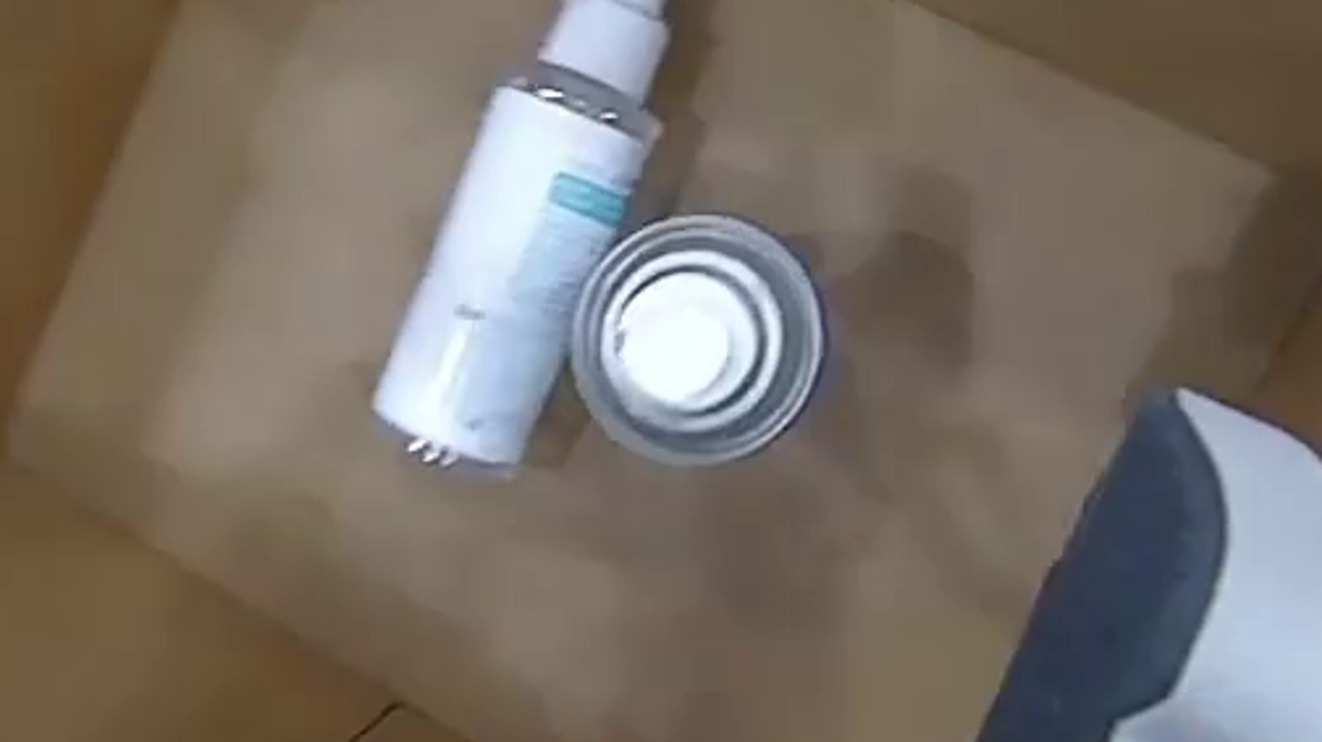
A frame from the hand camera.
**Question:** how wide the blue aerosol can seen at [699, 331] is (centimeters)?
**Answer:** 5.6 centimeters.

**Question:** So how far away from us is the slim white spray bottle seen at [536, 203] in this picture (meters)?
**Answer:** 0.292 meters.

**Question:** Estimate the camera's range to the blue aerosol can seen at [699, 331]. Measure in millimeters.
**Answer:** 280 millimeters.

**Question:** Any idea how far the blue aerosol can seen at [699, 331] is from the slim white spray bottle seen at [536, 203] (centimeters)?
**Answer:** 4.8 centimeters.

